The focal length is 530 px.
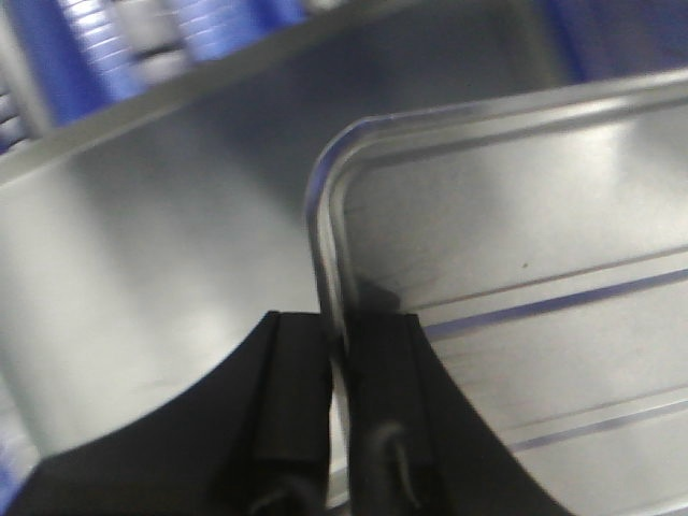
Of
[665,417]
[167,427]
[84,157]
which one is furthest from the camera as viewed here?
[84,157]

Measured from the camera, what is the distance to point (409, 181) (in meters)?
0.12

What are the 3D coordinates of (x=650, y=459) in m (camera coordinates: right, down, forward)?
(0.081, 0.057, 0.135)

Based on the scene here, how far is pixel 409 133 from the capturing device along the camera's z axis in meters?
0.11

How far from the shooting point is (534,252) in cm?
12.4

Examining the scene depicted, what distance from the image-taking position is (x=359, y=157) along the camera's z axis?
0.363 ft

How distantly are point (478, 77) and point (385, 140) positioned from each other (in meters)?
0.21

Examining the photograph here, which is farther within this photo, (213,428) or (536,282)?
(536,282)

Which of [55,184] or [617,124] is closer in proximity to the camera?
[617,124]

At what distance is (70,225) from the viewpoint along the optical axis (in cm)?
29.6

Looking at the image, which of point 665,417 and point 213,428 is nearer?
point 213,428

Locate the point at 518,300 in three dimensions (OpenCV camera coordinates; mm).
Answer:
(44, 16, 125)

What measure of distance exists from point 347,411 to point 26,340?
0.869ft

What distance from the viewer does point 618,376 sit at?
131 millimetres

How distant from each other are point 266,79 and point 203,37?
0.126ft

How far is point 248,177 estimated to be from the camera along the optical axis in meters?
0.30

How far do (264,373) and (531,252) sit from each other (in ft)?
0.23

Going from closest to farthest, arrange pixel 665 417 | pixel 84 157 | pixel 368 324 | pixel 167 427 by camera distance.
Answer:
pixel 167 427, pixel 368 324, pixel 665 417, pixel 84 157

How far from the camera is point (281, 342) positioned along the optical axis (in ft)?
0.33

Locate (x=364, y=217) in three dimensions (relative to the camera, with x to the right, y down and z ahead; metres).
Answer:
(0.007, -0.004, 0.114)

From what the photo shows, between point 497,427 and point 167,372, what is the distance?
21.5 centimetres

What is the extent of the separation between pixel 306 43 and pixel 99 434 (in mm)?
244

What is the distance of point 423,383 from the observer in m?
0.09
